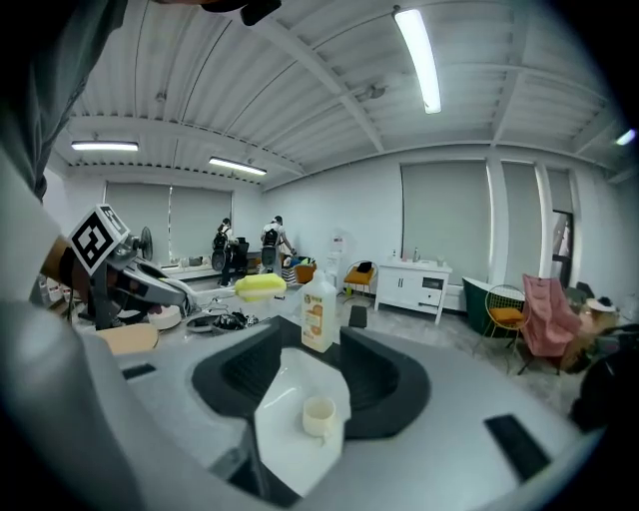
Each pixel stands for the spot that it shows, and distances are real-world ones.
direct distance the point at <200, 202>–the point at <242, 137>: 239cm.
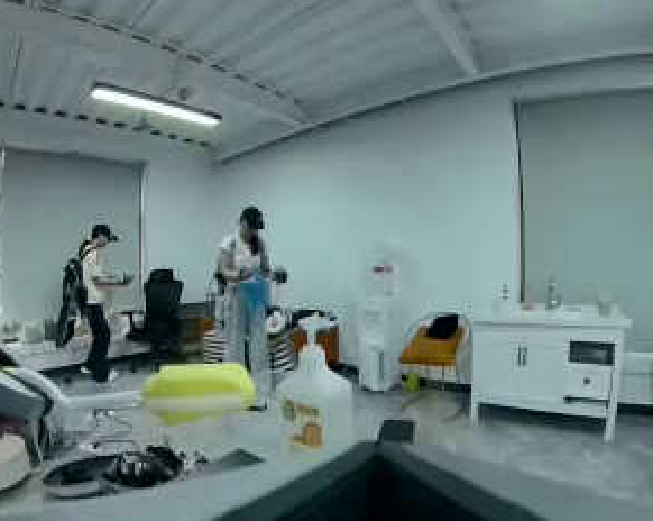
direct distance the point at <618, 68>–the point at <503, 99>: 98cm.
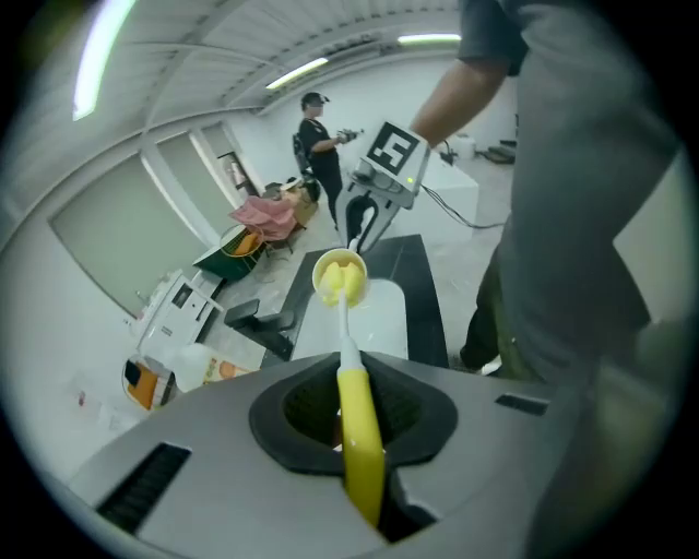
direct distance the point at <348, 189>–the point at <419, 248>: 36cm.
